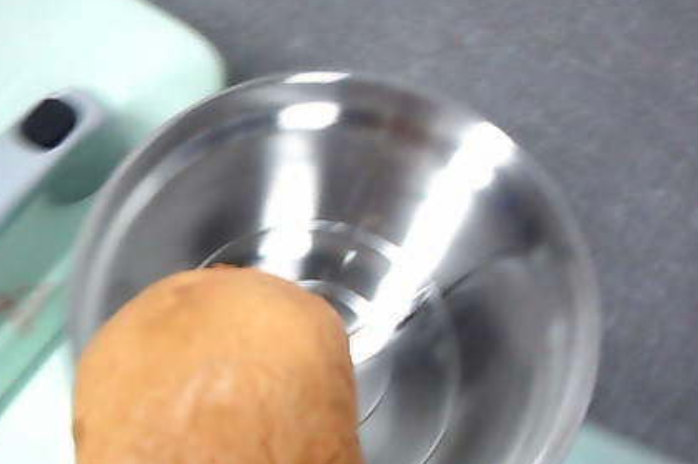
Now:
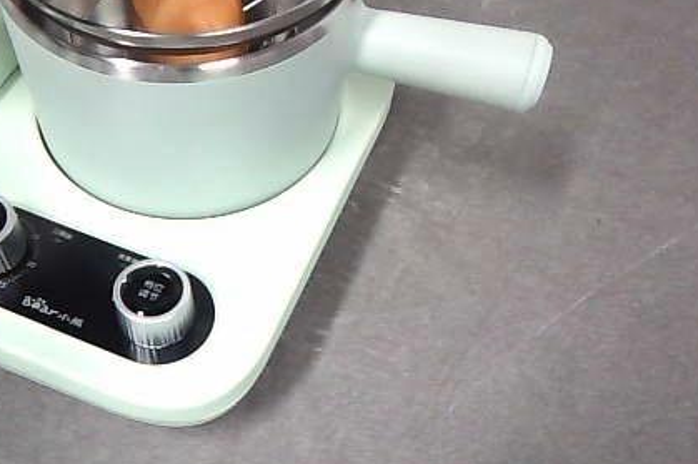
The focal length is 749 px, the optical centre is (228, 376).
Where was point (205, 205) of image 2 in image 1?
out of view
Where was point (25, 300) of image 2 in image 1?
out of view
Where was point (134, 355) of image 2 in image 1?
out of view
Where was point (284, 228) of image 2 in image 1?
out of view
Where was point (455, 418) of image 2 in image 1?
out of view
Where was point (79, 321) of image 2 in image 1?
out of view
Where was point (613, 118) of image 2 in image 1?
out of view
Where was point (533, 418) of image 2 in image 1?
out of view
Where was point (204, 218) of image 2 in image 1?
out of view
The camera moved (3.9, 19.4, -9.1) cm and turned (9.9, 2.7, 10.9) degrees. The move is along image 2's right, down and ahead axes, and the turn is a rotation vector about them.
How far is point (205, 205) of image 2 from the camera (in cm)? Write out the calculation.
Match in image 1: out of view, so can't triangulate
Depth ~ 34.7 cm
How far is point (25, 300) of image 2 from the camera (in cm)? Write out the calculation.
Match in image 1: out of view, so can't triangulate
Depth ~ 33.1 cm
